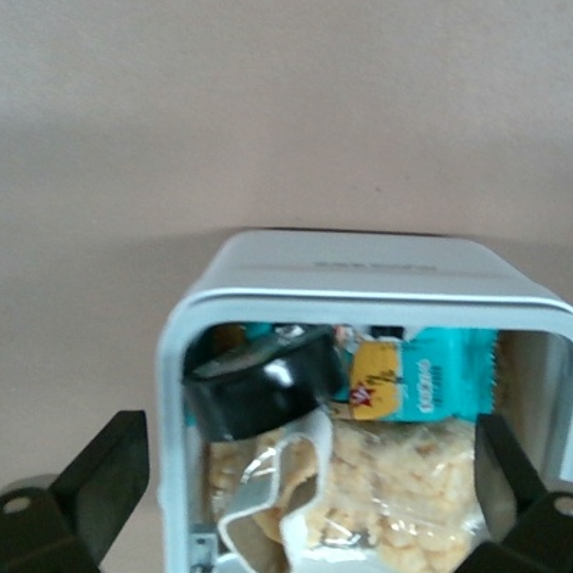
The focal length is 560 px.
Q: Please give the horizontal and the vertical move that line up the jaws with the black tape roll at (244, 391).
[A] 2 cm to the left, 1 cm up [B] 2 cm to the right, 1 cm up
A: A
